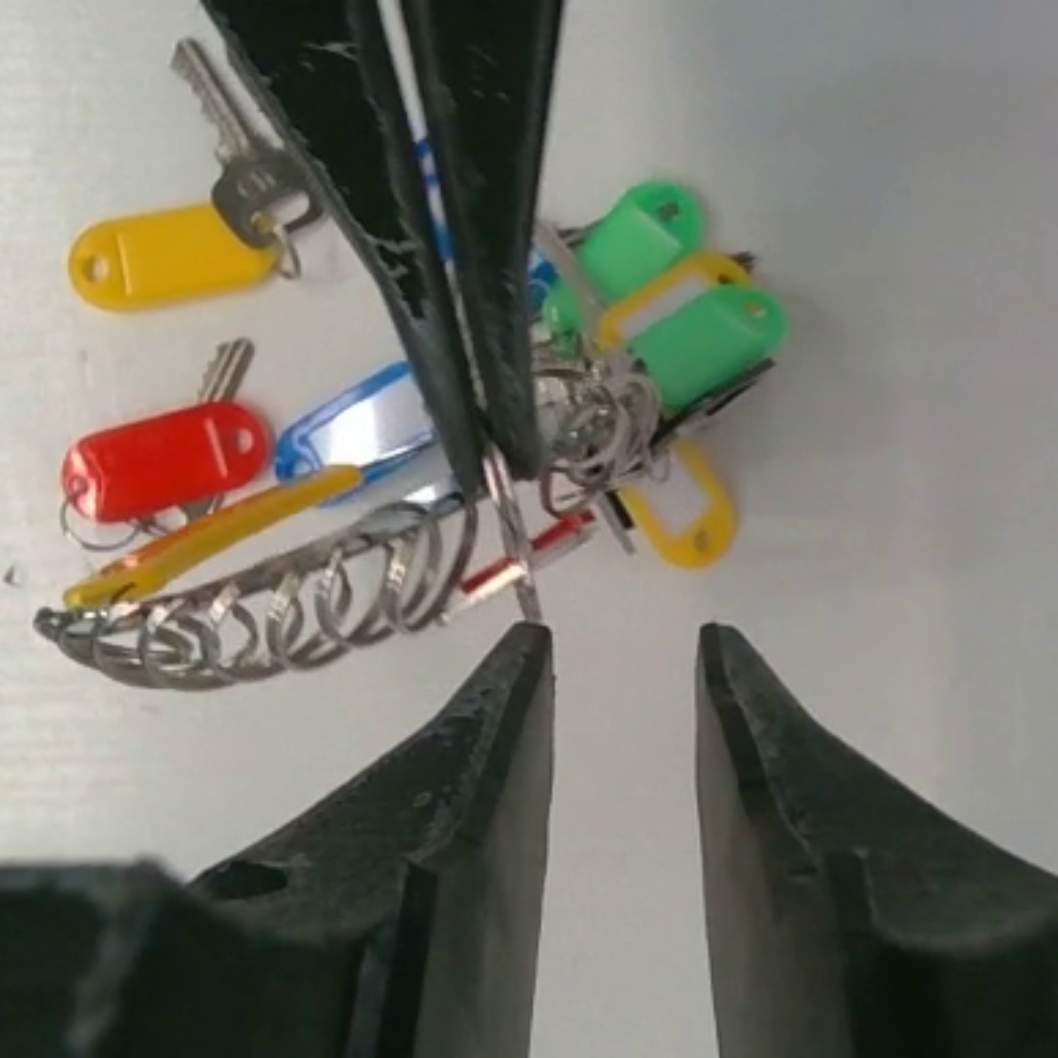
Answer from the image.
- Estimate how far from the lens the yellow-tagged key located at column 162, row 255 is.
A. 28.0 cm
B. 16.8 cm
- A
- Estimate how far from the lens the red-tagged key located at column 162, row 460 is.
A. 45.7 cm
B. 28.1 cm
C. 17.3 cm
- B
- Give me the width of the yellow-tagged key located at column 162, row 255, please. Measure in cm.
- 2.2 cm.
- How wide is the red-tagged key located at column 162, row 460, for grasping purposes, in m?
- 0.022 m.
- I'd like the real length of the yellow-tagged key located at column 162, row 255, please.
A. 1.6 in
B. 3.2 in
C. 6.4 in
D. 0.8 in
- A
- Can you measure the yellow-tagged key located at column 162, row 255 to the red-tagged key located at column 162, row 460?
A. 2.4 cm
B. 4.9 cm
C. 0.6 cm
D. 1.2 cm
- B
